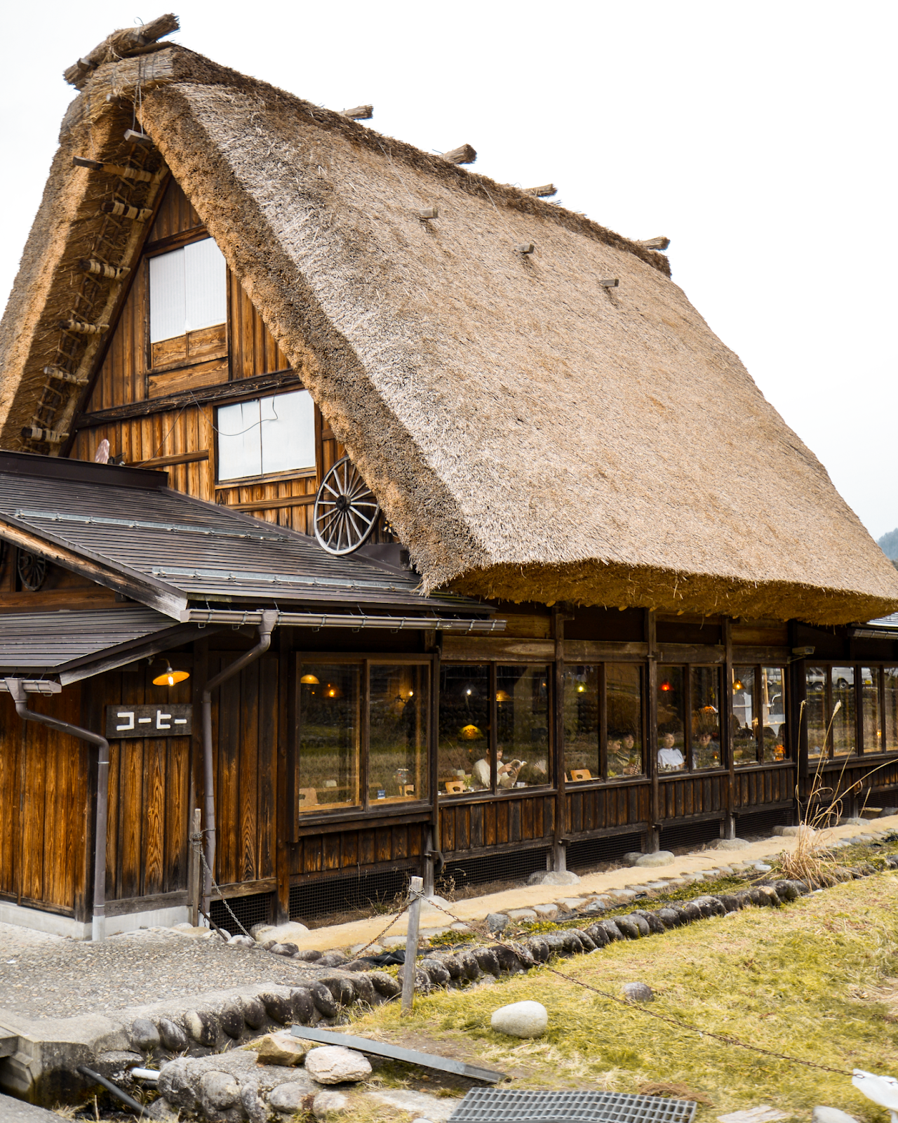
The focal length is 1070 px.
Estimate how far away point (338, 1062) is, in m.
4.938
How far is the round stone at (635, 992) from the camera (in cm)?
612.5
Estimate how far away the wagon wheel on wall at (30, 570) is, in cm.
914.1
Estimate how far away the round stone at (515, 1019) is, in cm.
544.1
